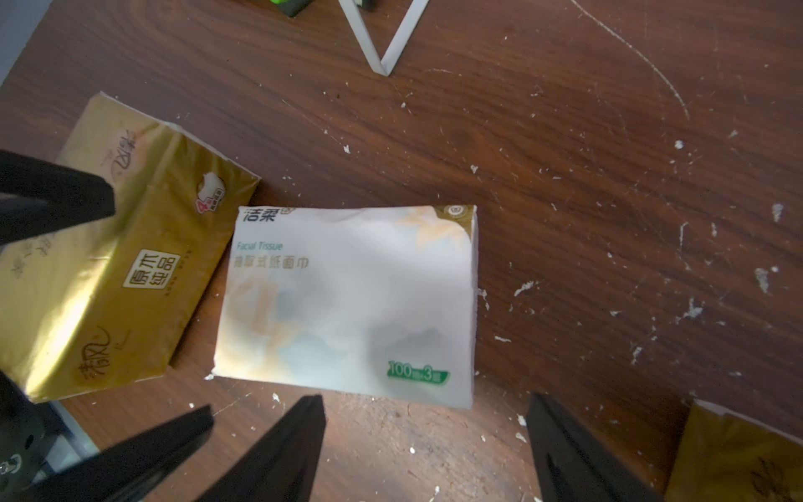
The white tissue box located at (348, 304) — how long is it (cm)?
13.1 centimeters
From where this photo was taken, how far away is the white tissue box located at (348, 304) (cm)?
13.8 centimeters
